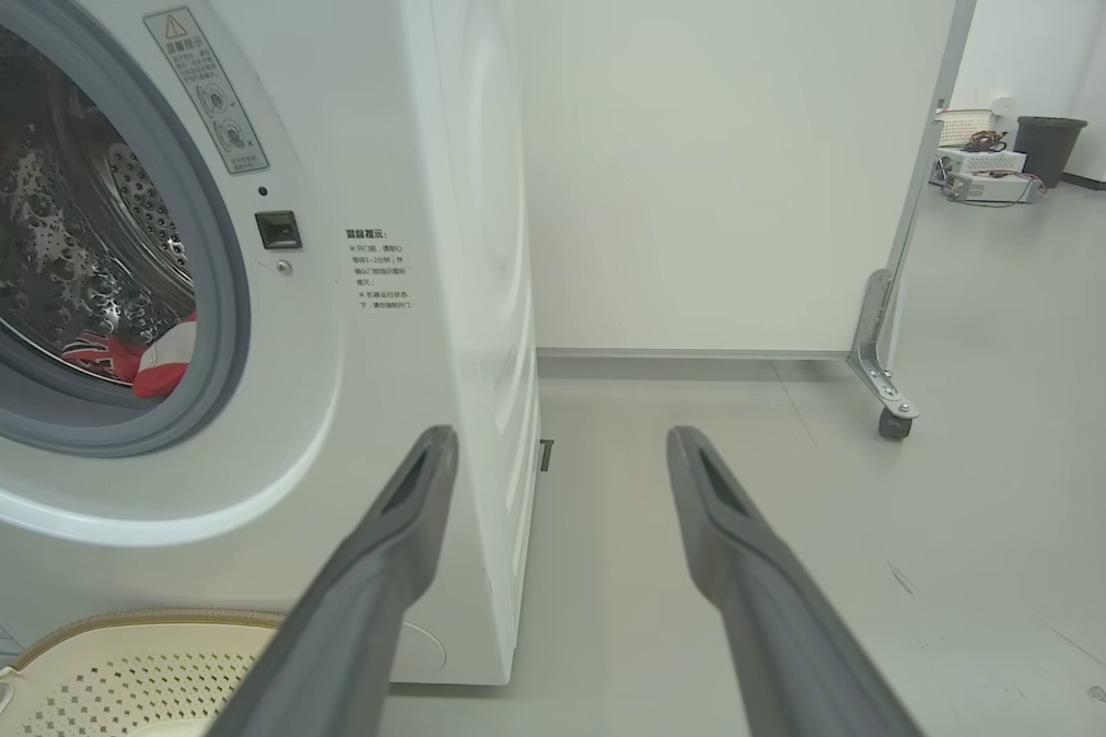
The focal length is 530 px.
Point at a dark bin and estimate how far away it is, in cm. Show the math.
Position in the image: (1047, 148)
Edges: (1014, 145), (1069, 155)
Apparent size = √((1069 − 1014)² + (155 − 145)²) = 56 px
Real size ≈ 26.9 cm
Depth = focal length × real size / apparent size = 530 × 26.9 / 56 = 254.6 cm
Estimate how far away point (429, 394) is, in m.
0.34
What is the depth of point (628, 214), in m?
0.86
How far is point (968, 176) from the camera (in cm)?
253.9
